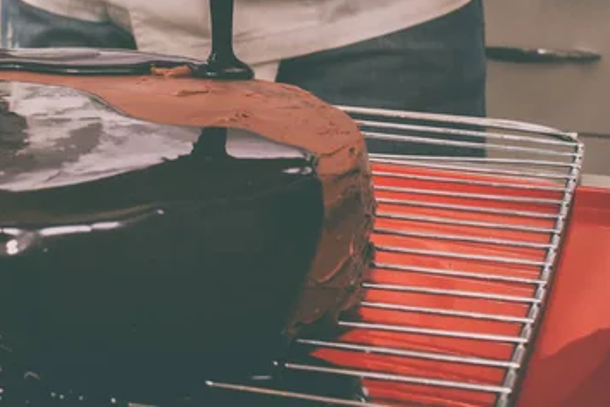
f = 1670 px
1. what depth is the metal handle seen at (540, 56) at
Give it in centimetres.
199.0 cm
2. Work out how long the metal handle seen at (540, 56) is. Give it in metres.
0.135 m
